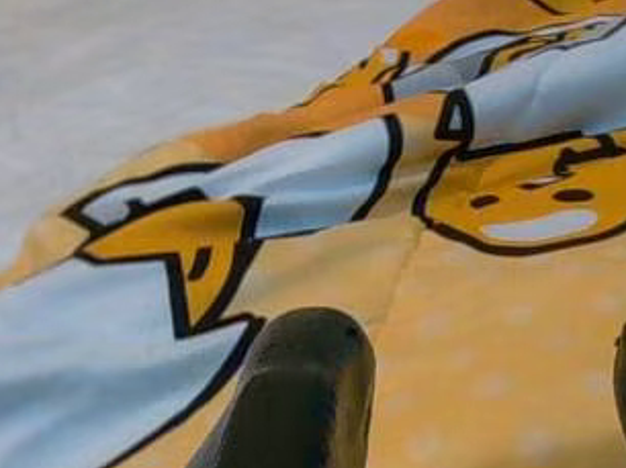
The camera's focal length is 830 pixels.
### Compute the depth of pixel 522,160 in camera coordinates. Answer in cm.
It's roughly 38 cm from the lens.

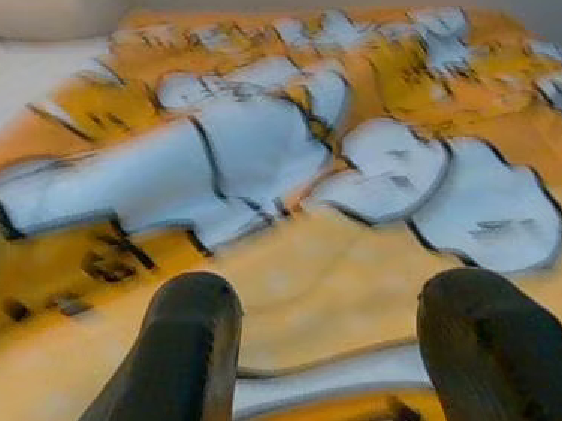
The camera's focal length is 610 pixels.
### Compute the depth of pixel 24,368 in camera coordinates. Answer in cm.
It's roughly 24 cm from the lens.

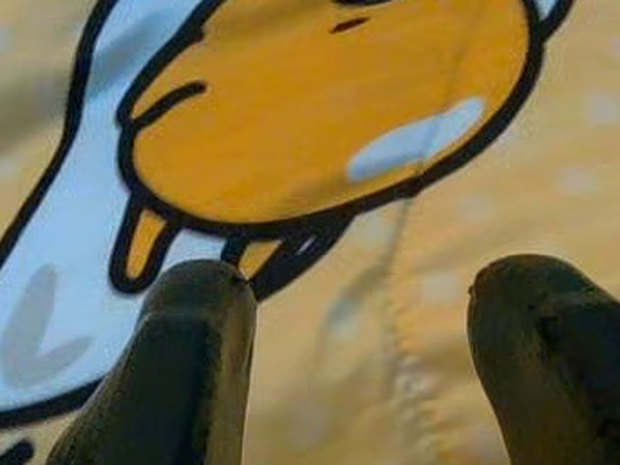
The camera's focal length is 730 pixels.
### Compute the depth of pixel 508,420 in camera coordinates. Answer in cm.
It's roughly 9 cm from the lens.

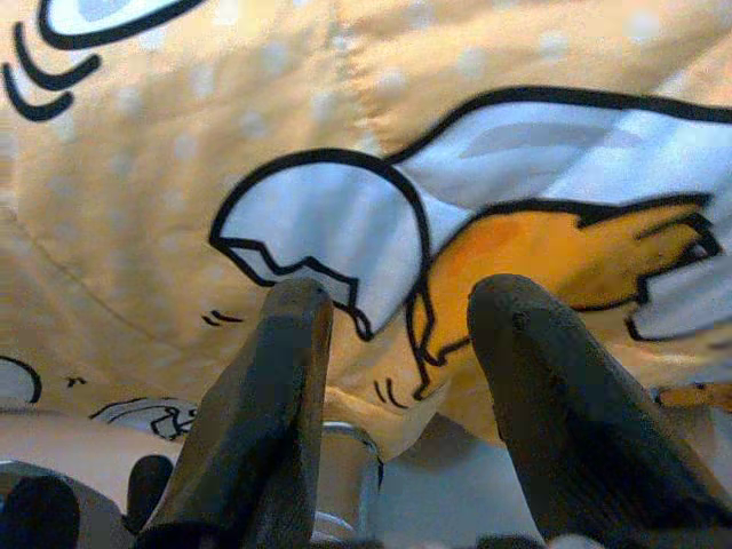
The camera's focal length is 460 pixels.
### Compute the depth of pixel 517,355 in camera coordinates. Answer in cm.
It's roughly 8 cm from the lens.

